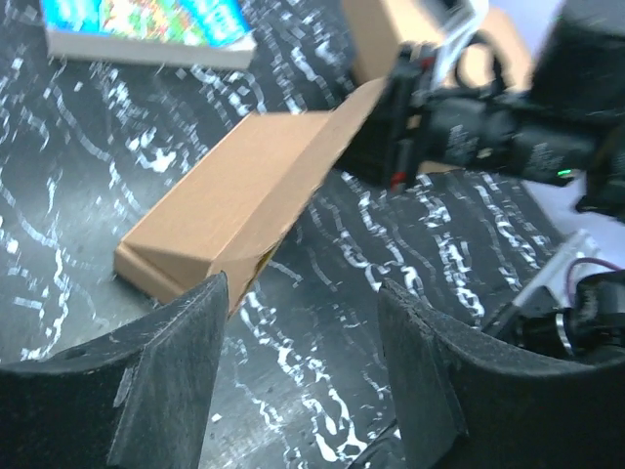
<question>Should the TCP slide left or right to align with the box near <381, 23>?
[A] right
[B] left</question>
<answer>A</answer>
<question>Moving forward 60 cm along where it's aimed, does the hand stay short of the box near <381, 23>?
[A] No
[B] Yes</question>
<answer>A</answer>
